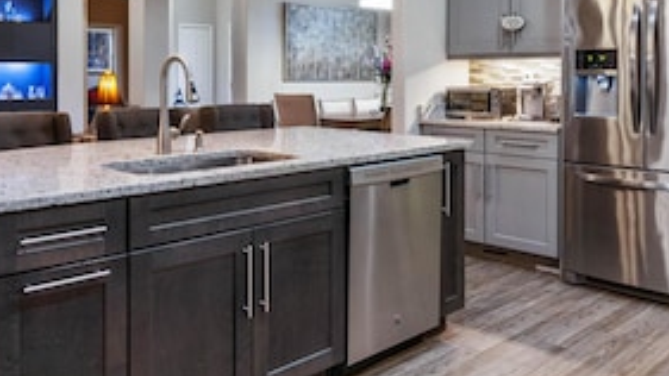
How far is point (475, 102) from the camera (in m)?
4.797
